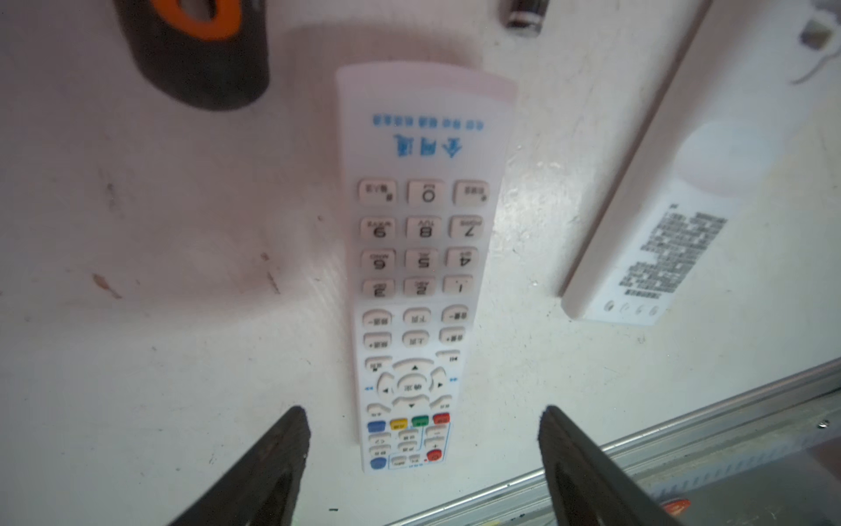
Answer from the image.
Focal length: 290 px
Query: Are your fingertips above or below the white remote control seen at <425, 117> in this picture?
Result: In the picture, the fingertips are below the white remote control seen at <425, 117>.
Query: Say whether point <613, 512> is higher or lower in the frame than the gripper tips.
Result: In the frame, point <613, 512> appears lower than the gripper tips.
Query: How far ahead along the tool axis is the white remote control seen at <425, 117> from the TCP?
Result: About 2.2 centimetres along the axis.
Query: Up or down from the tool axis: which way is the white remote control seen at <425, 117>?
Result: You'd move up.
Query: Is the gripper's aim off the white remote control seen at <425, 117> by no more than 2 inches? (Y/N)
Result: N.
